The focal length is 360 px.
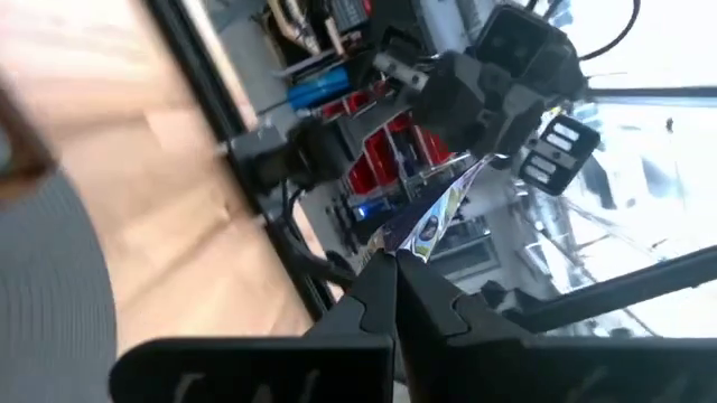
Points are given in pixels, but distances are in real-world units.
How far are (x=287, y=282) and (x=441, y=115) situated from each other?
1.176 ft

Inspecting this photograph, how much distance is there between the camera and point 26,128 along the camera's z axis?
17.4 cm

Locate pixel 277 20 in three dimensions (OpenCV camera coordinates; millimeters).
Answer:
(-369, -808, 1580)

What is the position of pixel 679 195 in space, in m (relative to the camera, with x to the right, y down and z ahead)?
(2.778, -0.083, 3.132)

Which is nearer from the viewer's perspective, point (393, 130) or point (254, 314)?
point (254, 314)

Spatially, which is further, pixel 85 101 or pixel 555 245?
pixel 555 245

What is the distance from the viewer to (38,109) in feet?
0.84

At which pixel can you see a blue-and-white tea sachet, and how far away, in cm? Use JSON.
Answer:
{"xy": [431, 218], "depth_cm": 12.7}

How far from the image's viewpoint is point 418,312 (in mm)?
75

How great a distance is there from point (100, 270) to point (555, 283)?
5106mm

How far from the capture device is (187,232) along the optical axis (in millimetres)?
358

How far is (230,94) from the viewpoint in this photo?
53.3cm

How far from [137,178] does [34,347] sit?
161mm

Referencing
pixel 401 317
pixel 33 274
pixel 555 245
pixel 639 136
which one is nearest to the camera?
pixel 401 317

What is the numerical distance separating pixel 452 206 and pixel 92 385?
239 millimetres

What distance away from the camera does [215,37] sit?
2.004 ft

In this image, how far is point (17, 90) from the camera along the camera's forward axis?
9.73 inches

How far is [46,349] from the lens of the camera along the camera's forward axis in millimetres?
203
